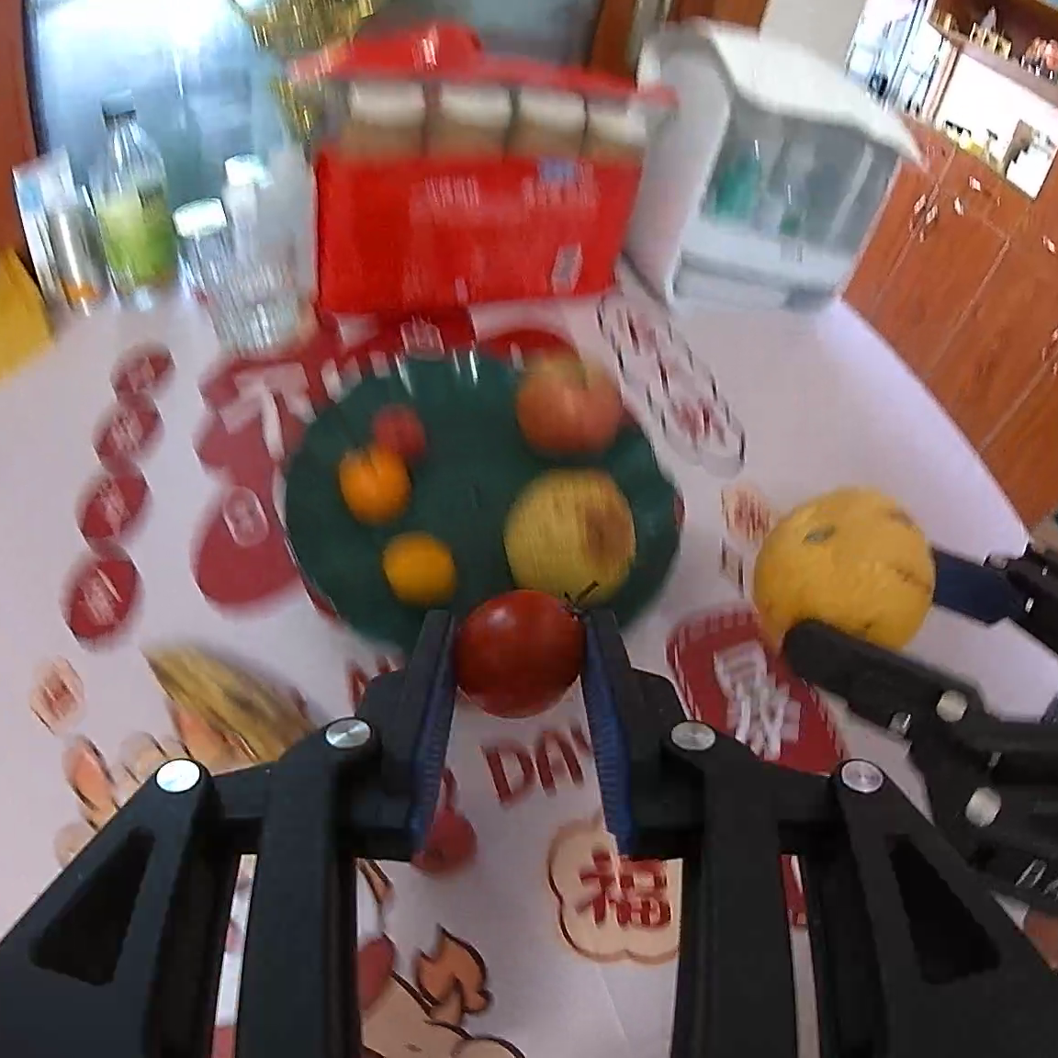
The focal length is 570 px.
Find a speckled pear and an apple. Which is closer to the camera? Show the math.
Speckled pear: at (571, 537), depth ≈ 27.9 cm
Apple: at (567, 408), depth ≈ 34.8 cm
Comparison: 27.9 < 34.8
Closer to the camera: speckled pear
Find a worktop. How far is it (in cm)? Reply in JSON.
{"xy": [835, 377], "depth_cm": 54.2}
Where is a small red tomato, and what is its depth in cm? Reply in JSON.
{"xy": [520, 667], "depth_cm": 10.8}
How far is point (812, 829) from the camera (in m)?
0.062
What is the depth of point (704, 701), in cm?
29.6
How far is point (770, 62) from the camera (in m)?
0.351
